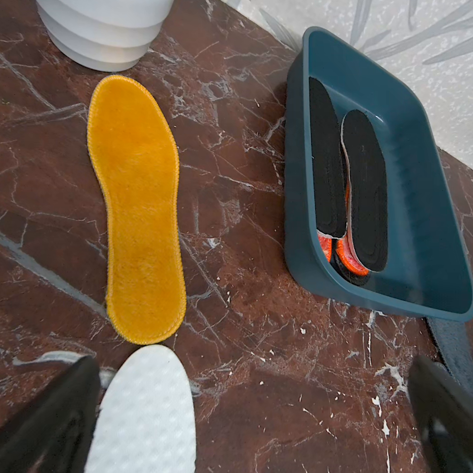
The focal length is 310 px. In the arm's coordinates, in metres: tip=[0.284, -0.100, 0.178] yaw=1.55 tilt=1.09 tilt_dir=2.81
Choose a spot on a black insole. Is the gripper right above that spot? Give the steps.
Black insole: at (365, 164)
Where the gripper would land: (140, 384)
Error right in the image ≈ 0.244 m
Error up in the image ≈ 0.248 m
Image right, in the arm's axes = (cos(yaw), sin(yaw)) = (cos(1.55), sin(1.55)) = (0.021, 1.000)
Image up, in the arm's axes = (-sin(yaw), cos(yaw)) = (-1.000, 0.021)
Move = error right · image right + error up · image up = 0.244 · (0.021, 1.000) + 0.248 · (-1.000, 0.021) = (-0.243, 0.249) m
Goal = tip + move = (0.284, -0.100) + (-0.243, 0.249) = (0.041, 0.149) m
Distance to move = √((-0.243)² + 0.249²) = 0.348 m
Lined up (within 0.02 m)? 0.348 ≥ 0.02, so no
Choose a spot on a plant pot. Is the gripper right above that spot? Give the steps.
Plant pot: at (103, 5)
Where the gripper would land: (140, 384)
Error right in the image ≈ -0.091 m
Error up in the image ≈ 0.235 m
Image right, in the arm's axes = (cos(yaw), sin(yaw)) = (cos(1.55), sin(1.55)) = (0.021, 1.000)
Image up, in the arm's axes = (-sin(yaw), cos(yaw)) = (-1.000, 0.021)
Move = error right · image right + error up · image up = -0.091 · (0.021, 1.000) + 0.235 · (-1.000, 0.021) = (-0.237, -0.086) m
Goal = tip + move = (0.284, -0.100) + (-0.237, -0.086) = (0.047, -0.186) m
Distance to move = √((-0.237)² + (-0.086)²) = 0.252 m
Lined up (within 0.02 m)? 0.252 ≥ 0.02, so no
